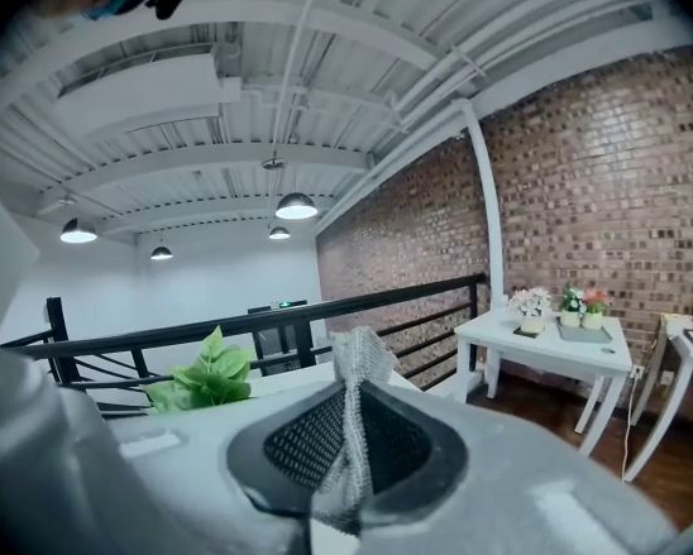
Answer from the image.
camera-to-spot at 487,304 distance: 1.5 meters
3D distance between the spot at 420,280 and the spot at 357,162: 2.0 meters
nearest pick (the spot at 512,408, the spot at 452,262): the spot at 512,408
